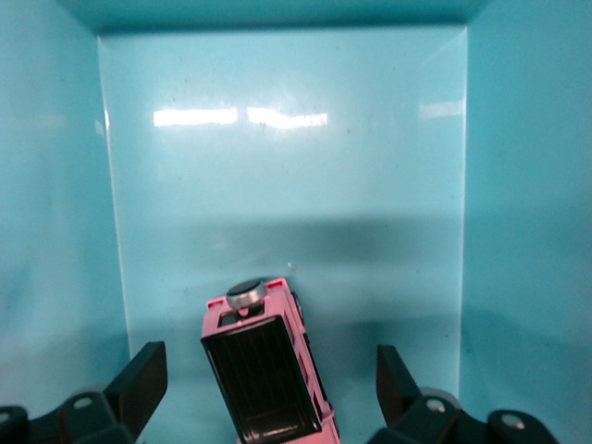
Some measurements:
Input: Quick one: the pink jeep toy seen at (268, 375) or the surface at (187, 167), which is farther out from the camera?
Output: surface at (187, 167)
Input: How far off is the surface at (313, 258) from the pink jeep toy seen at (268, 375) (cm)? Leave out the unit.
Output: 7.6
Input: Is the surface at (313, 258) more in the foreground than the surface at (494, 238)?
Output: no
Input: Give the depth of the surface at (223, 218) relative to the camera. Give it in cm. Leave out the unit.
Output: 22.2
